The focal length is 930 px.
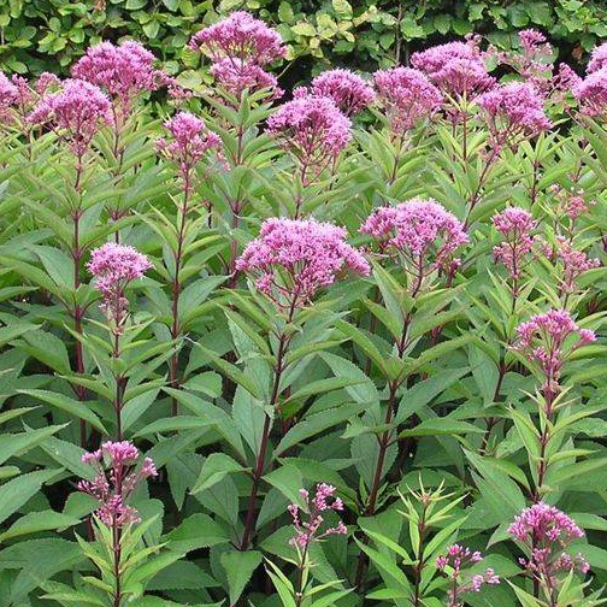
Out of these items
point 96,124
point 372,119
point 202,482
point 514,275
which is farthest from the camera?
point 372,119

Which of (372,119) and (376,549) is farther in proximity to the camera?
(372,119)

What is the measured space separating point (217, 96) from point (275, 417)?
7.15ft

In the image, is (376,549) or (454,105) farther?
(454,105)

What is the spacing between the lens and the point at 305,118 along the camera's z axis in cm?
376

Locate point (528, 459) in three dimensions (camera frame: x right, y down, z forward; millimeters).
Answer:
(708, 494, 2990)

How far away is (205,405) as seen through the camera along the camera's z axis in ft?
9.46

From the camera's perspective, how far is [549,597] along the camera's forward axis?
2.24 meters

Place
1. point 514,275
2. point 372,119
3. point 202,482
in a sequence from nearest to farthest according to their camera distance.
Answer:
point 202,482
point 514,275
point 372,119

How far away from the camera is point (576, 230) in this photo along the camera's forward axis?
148 inches

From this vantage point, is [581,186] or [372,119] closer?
[581,186]

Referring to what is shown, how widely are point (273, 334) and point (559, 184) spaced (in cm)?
227

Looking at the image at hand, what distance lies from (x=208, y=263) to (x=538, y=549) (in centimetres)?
211

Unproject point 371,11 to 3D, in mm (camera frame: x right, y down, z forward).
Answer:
(714, -3101, 10070)

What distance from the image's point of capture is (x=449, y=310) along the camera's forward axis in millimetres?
3322

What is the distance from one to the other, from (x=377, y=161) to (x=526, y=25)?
6829 mm

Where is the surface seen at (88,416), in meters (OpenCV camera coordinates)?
(-0.64, 0.33, 2.71)

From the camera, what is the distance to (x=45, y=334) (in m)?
3.19

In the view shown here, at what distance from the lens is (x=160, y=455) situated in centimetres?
291

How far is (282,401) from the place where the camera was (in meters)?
2.96

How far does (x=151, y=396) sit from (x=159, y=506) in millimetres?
379

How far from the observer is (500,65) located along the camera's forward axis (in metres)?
9.65

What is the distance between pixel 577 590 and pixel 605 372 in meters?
0.92
